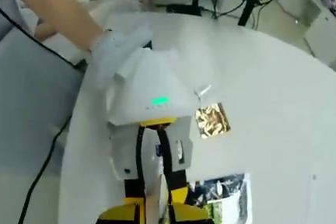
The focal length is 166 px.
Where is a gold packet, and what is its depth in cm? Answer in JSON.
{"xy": [211, 120], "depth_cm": 31.0}
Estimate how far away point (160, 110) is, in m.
0.104
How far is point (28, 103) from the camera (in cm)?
22.9
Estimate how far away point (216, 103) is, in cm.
32.1
